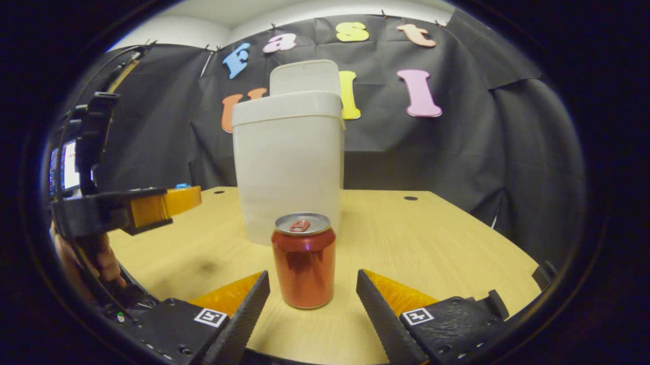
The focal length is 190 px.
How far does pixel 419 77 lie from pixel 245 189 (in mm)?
878

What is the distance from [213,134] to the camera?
91.9 centimetres

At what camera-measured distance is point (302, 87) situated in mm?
414

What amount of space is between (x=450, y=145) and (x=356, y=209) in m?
0.55

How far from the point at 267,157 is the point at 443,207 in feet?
1.79

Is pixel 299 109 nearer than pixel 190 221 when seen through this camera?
Yes

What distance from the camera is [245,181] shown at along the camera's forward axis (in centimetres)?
28.8

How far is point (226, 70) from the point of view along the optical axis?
0.88m

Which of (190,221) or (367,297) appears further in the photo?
(190,221)

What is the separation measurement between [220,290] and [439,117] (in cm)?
89.9

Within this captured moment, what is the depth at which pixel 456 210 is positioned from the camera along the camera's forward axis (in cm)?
46.1

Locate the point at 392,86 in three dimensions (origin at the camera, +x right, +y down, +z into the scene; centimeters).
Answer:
(31.0, -50.1, 67.9)

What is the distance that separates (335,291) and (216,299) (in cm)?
15.5

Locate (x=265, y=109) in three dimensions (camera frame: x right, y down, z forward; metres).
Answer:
(-0.092, -0.133, 0.256)

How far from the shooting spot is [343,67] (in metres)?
0.72

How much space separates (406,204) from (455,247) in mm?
301

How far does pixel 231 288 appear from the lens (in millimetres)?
96

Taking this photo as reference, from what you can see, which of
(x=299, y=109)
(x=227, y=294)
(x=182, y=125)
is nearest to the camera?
(x=227, y=294)

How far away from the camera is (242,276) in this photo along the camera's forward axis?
0.678ft

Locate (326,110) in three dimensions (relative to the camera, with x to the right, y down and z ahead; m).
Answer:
(0.003, -0.124, 0.257)

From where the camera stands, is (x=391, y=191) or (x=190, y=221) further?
(x=391, y=191)

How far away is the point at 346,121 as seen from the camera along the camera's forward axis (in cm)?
75.9

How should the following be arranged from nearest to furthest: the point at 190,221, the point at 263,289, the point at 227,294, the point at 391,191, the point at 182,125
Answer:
the point at 227,294, the point at 263,289, the point at 190,221, the point at 391,191, the point at 182,125
